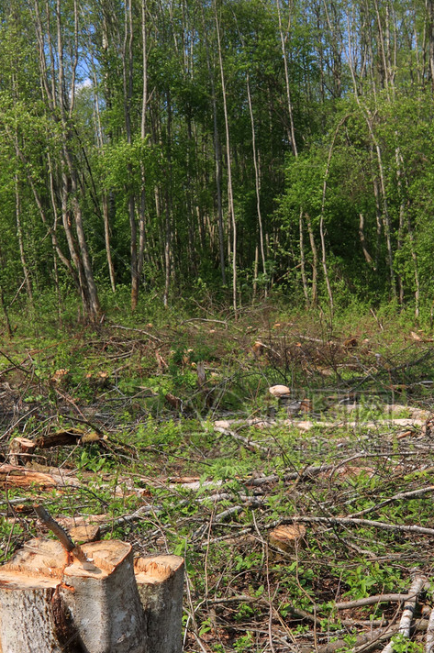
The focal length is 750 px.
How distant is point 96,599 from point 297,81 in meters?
25.1

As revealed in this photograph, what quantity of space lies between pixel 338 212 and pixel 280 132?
5.93 meters

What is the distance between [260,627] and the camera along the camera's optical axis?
3350 millimetres

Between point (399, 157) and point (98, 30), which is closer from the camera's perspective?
point (399, 157)

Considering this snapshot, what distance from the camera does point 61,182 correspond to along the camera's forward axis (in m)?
19.9

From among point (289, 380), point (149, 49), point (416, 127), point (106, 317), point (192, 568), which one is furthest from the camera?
point (149, 49)

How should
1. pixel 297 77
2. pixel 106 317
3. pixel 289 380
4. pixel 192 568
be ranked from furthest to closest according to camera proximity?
pixel 297 77, pixel 106 317, pixel 289 380, pixel 192 568

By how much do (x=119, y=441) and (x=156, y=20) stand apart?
1895cm

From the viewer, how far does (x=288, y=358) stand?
31.6 feet

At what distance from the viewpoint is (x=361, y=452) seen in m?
5.02

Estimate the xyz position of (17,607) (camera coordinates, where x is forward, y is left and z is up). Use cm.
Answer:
(179, 48, -68)

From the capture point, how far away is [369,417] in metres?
6.84

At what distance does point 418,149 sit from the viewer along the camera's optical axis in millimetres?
17338

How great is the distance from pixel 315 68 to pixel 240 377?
19778mm

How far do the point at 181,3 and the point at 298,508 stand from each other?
2136 centimetres

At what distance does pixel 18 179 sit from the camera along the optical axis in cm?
1709

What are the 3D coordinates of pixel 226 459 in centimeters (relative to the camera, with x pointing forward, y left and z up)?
(547, -7, -98)

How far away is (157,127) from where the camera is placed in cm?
2345

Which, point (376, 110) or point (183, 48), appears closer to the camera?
point (376, 110)

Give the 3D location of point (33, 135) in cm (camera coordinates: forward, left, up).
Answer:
(1597, 362, 375)

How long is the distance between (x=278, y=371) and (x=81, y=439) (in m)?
3.74

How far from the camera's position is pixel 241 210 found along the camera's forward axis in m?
24.8

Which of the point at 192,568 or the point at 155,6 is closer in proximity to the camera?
the point at 192,568
